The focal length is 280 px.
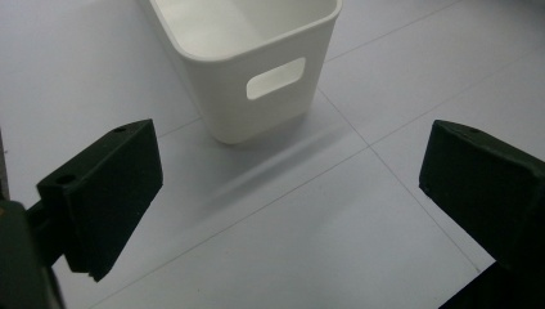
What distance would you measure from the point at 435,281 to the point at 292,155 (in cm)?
12.5

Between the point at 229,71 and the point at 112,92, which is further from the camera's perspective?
the point at 112,92

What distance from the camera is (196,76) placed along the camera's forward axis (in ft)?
0.49

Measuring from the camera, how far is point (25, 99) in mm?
239

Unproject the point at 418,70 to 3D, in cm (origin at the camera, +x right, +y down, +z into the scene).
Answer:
(13.6, -7.9, 25.9)

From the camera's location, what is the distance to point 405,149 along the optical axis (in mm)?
219

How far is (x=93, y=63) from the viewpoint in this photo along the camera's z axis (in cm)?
26.1

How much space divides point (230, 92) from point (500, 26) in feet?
1.01

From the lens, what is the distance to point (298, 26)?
208 mm

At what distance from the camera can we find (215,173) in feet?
0.68

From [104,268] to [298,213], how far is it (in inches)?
5.53

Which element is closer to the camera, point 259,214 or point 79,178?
point 79,178

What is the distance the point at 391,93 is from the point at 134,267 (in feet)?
0.79

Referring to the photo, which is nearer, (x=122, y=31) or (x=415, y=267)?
(x=415, y=267)

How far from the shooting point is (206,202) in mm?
197

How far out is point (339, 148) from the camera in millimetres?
219

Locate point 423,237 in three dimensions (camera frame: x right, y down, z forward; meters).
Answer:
(0.101, 0.056, 0.186)
